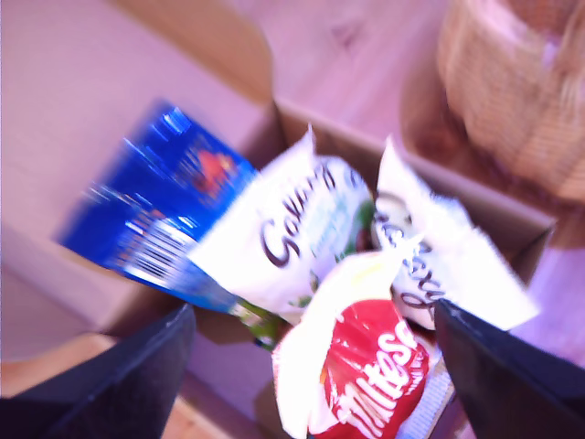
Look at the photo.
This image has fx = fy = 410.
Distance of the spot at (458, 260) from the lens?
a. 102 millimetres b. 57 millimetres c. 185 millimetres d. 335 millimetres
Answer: c
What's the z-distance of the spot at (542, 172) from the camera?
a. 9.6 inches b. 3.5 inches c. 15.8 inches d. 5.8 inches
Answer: a
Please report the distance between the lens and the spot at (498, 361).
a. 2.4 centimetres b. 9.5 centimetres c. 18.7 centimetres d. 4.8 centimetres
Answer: b
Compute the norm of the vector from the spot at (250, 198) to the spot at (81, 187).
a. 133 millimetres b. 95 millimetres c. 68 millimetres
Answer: b
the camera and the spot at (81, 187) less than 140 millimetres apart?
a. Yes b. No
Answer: b
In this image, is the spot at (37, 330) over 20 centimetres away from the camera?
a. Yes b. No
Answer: a
